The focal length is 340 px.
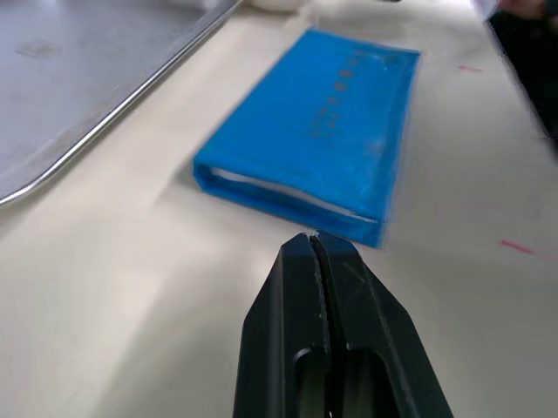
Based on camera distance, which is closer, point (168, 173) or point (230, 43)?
point (168, 173)

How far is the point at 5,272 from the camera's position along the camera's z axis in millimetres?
126

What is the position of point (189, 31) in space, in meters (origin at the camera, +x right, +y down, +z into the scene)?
(-0.070, -0.135, 0.262)

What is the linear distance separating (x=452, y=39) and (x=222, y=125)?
0.945 ft

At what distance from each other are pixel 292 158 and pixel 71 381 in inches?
4.39

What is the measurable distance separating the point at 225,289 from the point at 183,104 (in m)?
0.123

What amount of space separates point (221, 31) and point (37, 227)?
0.691ft

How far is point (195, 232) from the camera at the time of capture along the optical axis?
5.74 inches

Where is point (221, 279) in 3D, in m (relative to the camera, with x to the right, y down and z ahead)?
(-0.022, 0.028, 0.132)

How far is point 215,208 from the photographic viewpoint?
0.513 feet

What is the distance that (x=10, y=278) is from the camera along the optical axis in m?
0.125

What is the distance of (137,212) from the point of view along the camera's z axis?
0.491 feet

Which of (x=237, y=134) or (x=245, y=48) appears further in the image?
(x=245, y=48)

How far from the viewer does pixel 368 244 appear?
150 millimetres

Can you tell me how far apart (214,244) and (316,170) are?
2.07 inches

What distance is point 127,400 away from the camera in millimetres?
102

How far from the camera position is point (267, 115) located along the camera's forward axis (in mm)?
167

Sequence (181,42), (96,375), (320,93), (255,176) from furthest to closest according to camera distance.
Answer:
(181,42)
(320,93)
(255,176)
(96,375)

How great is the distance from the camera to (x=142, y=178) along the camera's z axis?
16.2cm

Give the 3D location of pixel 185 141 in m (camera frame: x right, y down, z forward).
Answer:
(-0.050, -0.035, 0.182)

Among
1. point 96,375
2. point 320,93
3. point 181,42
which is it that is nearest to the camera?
point 96,375

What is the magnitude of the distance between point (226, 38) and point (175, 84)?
7.8cm

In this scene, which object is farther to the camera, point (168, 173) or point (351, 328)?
point (168, 173)
